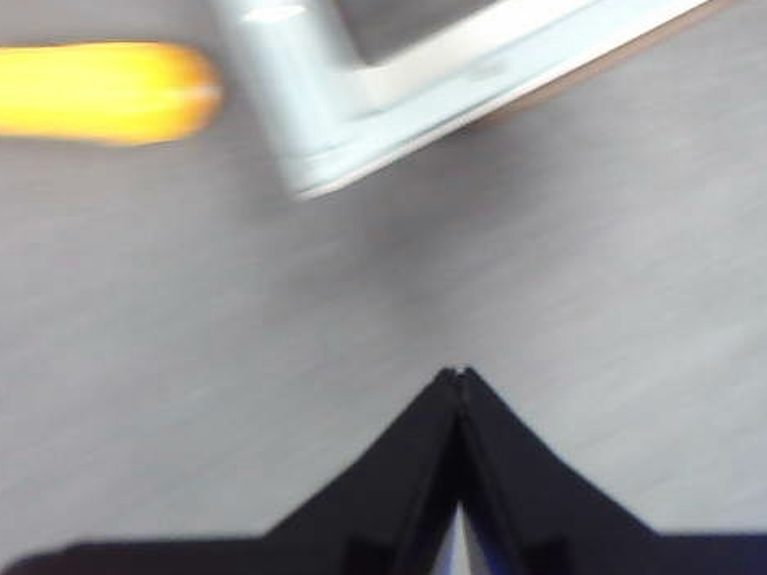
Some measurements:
Input: right of the claw: the corn cob? Write 1 for yes and 0 for no.
Output: 0
Input: How much more forward travel do the fingers need to be level with the corn cob in centimetres? Number only.
Output: 22.7
Input: camera view, up or down, to get the fingers pointed at the corn cob
Output: up
